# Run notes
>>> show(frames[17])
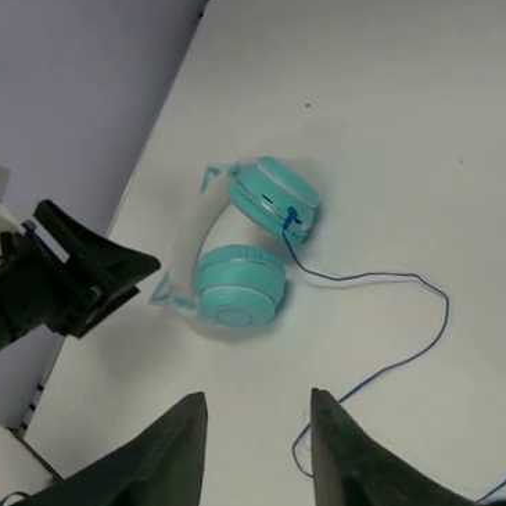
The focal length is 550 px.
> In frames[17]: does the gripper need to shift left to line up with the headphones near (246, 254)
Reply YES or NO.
YES
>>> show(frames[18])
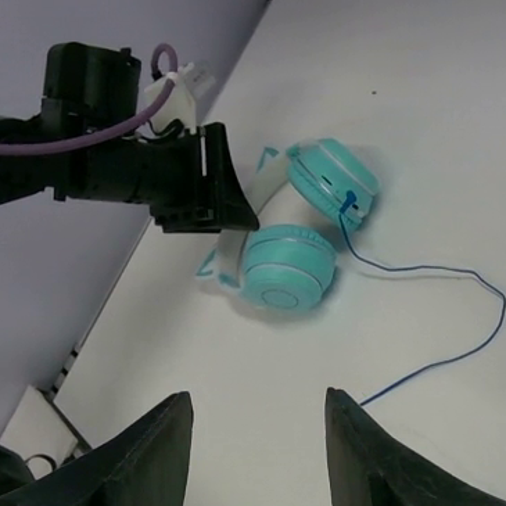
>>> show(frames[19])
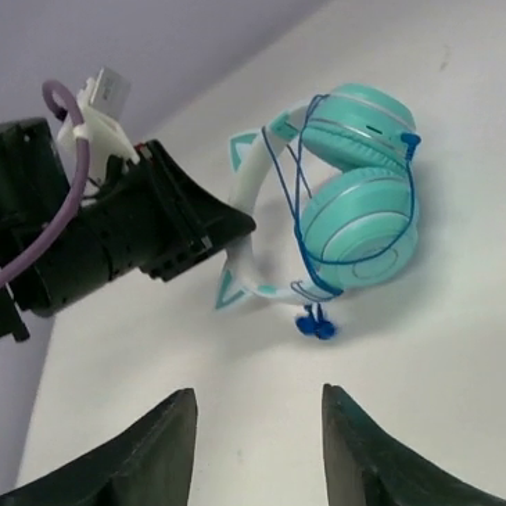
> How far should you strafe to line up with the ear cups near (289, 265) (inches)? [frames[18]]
0.6 to the right
